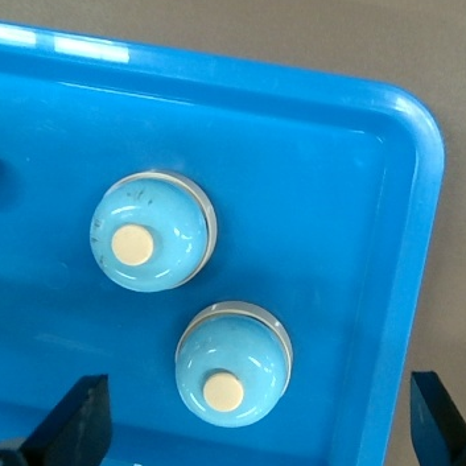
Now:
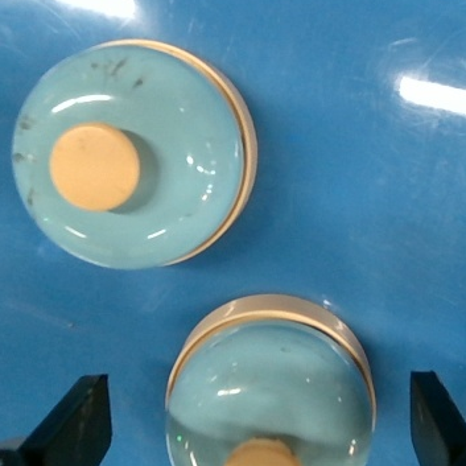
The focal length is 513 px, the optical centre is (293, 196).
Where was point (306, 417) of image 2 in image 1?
[245, 362]
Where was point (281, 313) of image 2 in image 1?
[235, 310]
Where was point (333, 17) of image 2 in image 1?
[251, 148]
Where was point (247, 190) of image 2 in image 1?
[212, 244]
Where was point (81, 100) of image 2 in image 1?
[123, 212]
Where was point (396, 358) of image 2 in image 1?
[305, 333]
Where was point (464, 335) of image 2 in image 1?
[341, 317]
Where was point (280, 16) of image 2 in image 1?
[223, 150]
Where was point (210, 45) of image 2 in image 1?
[187, 167]
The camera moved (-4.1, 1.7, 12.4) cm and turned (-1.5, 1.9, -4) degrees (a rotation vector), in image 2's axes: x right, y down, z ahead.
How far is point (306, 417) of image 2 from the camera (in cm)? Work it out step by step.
In image 1: (245, 362)
Lens distortion: small
Corrected for the turn = (245, 362) rotated by (1.5, -1.9, 4) degrees = (217, 344)
Parallax in x = 217 - 306 = -89 px
Pixels from centre = 217 - 293 = -76 px
Depth = (focal length * move right - pixels from centre * move ahead) / parallax = (513 * (-4.1) - (-76) * 12.4) / (-89) = (-2103.3 - (-942.4)) / (-89) = -1160.9 / (-89) = 13.0 cm
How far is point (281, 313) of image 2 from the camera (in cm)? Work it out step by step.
In image 1: (235, 310)
Lens distortion: small
Corrected for the turn = (235, 310) rotated by (1.5, -1.9, 4) degrees = (211, 292)
Parallax in x = 211 - 281 = -70 px
Pixels from centre = 211 - 293 = -82 px
Depth = (focal length * move right - pixels from centre * move ahead) / parallax = (513 * (-4.1) - (-82) * 12.4) / (-70) = (-2103.3 - (-1016.8)) / (-70) = -1086.5 / (-70) = 15.5 cm
